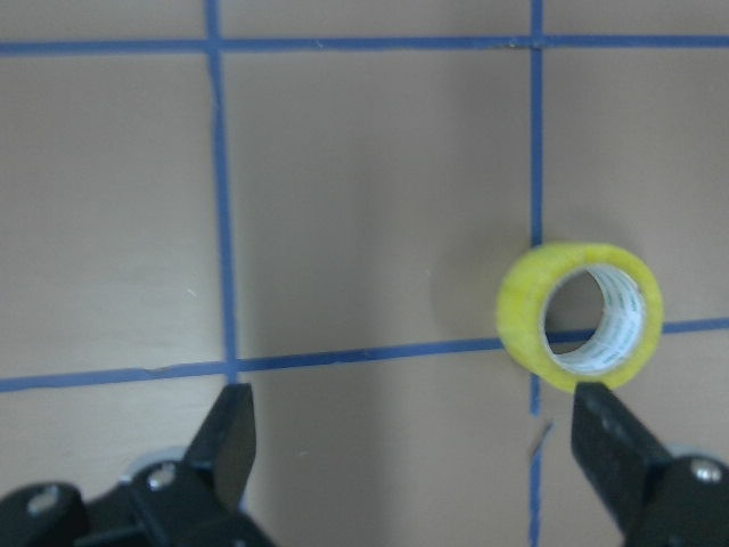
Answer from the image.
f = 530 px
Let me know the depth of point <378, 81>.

Somewhere near 40.2 cm.

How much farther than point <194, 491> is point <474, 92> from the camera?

About 31.5 cm.

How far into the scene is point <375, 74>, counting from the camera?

About 40.1 cm.

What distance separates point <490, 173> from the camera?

Its depth is about 42.0 cm.

